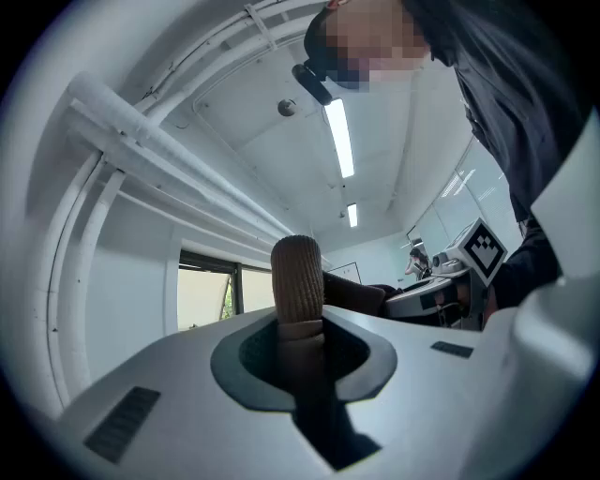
Which is farther out, the surface at <355, 164> or the surface at <403, 275>? Answer: The surface at <403, 275>.
how far is it the surface at <427, 210> to the surface at <257, 225> Answer: 3.88 m.
What is the depth value of the surface at <202, 170>? Answer: 0.71 m.
What depth does the camera see the surface at <363, 227> at? Answer: 4.47 m.
Need the closer of the surface at <427, 210> and the surface at <188, 160> to the camera. Answer: The surface at <188, 160>.
The surface at <257, 225> — depth? Answer: 1.51 m.
How far do you reckon the surface at <355, 164> is from the surface at <363, 227>? Answer: 2.48 m.
